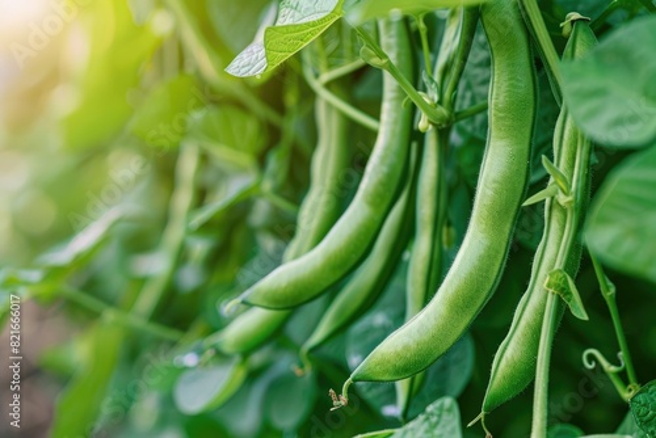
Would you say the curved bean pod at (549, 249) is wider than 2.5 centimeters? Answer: no
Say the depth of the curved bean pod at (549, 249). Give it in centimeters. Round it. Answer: Roughly 37 centimeters.
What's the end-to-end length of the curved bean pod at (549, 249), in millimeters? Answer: I'd put the curved bean pod at (549, 249) at 130 millimeters.
